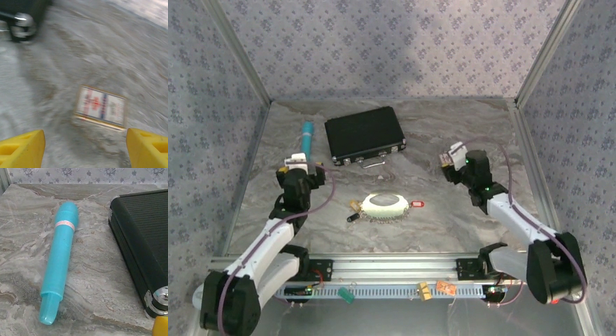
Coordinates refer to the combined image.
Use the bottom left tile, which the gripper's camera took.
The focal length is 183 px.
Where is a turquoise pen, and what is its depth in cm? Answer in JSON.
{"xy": [57, 261], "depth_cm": 27.3}
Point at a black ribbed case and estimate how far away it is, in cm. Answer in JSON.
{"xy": [164, 241], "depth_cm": 23.1}
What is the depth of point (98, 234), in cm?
34.9
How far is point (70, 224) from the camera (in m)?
0.322
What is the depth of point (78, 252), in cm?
32.2
